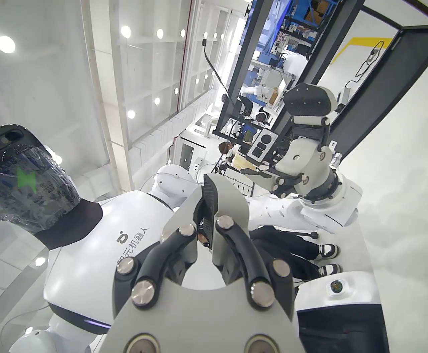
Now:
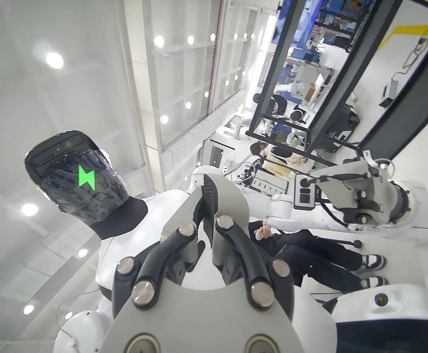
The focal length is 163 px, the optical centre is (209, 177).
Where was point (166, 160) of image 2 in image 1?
[133, 158]
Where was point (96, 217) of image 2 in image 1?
[40, 225]
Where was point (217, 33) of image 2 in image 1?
[187, 30]
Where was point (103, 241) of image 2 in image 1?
[51, 252]
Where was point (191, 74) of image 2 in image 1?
[160, 69]
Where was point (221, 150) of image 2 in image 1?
[192, 148]
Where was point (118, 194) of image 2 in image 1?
[67, 198]
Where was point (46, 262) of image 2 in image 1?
out of view
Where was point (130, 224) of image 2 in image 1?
[82, 230]
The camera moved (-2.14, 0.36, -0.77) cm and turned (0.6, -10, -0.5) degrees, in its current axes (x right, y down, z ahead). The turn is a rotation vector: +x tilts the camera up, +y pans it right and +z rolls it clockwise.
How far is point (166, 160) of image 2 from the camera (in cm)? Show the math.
Match in image 1: (133, 158)
Lens distortion: small
Corrected for the turn = (133, 158) rotated by (-0.6, 10, 0.5) degrees = (166, 160)
Shift in x = 166 - 166 = 0 px, too small to triangulate
Depth ≈ 399.9 cm
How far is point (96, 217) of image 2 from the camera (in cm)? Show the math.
Match in image 1: (40, 225)
Lens distortion: too large to triangulate
Depth ≈ 37.4 cm
